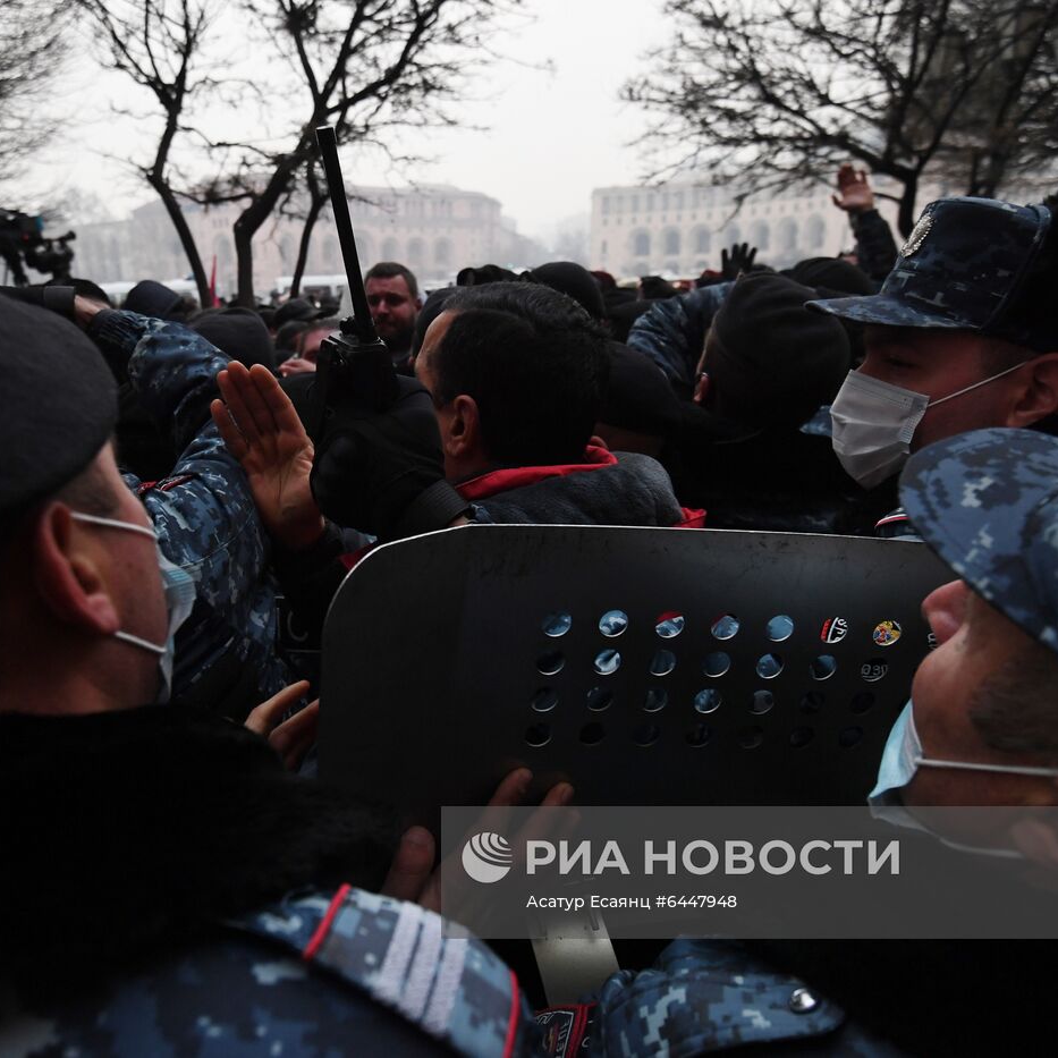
Along the optical axis, the black knit hat @ column 773, row 353 lies beyond the white face mask @ column 914, row 760 by 74.3 cm.
When pixel column 361, row 680 and pixel column 315, row 878 are compared by distance to the camera, the closer is pixel column 315, row 878.
The nearer to the camera, of pixel column 459, row 633 and pixel column 367, row 440, is pixel column 459, row 633.
The white face mask @ column 914, row 760 lies at a distance from the black knit hat @ column 773, row 353 of about 83.5 cm.
